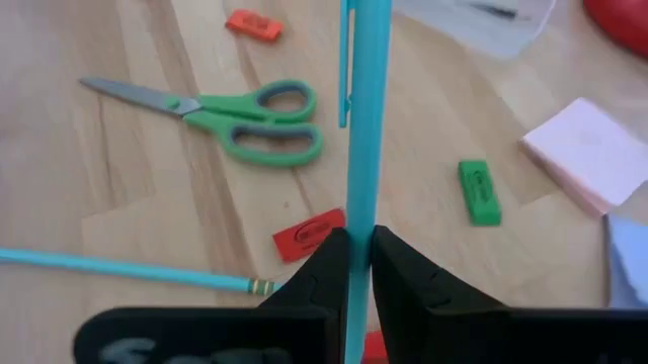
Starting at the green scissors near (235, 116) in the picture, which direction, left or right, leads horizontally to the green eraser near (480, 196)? right
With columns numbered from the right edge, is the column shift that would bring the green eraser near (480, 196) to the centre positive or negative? positive
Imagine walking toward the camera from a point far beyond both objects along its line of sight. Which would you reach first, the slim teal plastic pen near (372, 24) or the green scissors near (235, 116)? the green scissors
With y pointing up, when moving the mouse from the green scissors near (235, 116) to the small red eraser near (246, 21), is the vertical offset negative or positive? positive
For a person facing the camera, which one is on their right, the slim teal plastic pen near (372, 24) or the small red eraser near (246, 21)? the small red eraser
